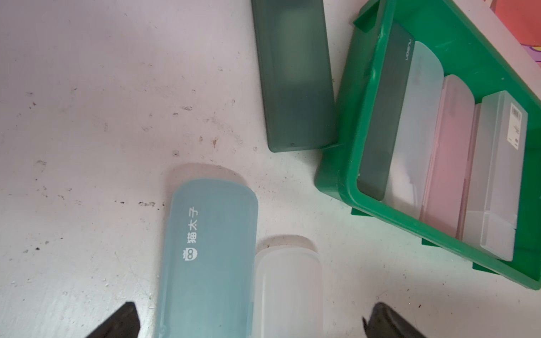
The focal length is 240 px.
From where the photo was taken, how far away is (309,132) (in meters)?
0.231

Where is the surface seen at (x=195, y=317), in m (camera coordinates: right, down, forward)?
(-0.058, 0.107, 0.175)

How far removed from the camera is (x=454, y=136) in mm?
344

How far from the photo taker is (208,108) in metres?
0.212

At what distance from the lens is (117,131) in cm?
17.7

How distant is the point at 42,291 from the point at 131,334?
120mm

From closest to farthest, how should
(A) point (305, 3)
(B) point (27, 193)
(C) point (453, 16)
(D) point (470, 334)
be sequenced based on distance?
(B) point (27, 193) < (A) point (305, 3) < (C) point (453, 16) < (D) point (470, 334)

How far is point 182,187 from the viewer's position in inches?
7.07

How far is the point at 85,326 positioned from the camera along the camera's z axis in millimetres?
156

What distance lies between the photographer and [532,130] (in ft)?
1.341

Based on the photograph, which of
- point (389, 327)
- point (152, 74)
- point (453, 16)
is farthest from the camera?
point (453, 16)

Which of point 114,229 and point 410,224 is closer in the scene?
point 114,229

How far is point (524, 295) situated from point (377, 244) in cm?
38.6

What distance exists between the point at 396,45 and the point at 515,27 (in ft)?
1.440

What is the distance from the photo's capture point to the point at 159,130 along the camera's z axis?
191 mm

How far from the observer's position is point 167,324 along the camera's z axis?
166 mm

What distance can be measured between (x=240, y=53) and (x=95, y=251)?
0.657ft

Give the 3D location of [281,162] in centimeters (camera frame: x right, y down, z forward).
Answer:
(1.0, -0.6, 24.3)

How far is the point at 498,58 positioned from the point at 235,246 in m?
0.392

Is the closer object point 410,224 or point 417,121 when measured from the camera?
point 410,224

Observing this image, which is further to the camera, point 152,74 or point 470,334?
point 470,334

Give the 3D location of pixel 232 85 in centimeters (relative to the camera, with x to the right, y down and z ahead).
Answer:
(-3.6, -7.2, 22.5)

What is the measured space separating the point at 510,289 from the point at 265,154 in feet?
1.659
